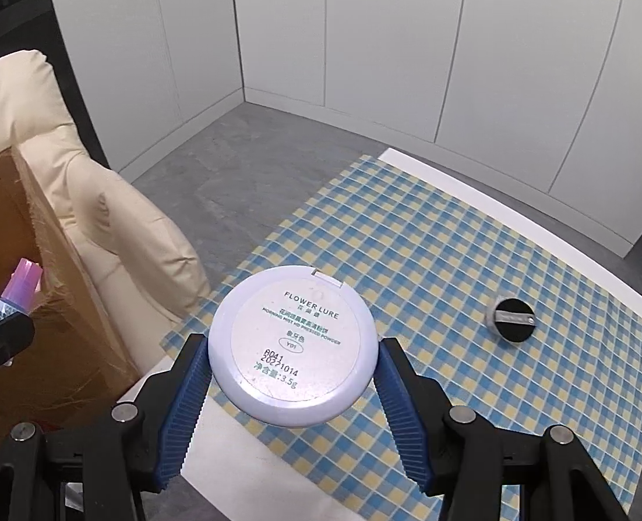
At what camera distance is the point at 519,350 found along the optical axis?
359mm

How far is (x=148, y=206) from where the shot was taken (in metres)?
0.375

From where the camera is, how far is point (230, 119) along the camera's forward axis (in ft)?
4.740

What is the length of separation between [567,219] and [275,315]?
138.8 cm

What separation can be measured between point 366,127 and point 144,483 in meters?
1.420

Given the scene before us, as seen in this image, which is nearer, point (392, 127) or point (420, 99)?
point (420, 99)

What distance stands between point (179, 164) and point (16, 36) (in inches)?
31.29

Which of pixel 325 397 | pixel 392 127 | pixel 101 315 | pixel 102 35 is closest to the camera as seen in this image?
pixel 325 397

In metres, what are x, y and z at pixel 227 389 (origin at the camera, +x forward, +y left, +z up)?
(0.104, 0.028, -0.040)

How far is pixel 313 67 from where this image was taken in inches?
49.18

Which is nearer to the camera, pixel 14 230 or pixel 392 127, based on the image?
pixel 14 230

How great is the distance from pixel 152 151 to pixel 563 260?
1.326 m

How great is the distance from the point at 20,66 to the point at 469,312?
2.517ft

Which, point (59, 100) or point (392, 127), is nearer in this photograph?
point (59, 100)

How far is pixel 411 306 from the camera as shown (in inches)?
15.46

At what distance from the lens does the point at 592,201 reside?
1.001 m

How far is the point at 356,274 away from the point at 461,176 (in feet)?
3.372

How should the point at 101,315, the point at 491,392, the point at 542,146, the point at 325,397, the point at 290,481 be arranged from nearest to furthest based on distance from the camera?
the point at 325,397, the point at 290,481, the point at 101,315, the point at 491,392, the point at 542,146

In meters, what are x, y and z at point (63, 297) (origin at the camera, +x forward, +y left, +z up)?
(0.202, 0.177, -0.027)

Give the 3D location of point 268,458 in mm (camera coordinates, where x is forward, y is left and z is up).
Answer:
(289, 44, -181)

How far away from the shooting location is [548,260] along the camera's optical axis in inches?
17.36

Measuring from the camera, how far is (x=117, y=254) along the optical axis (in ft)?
1.472

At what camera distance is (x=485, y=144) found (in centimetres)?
112.0
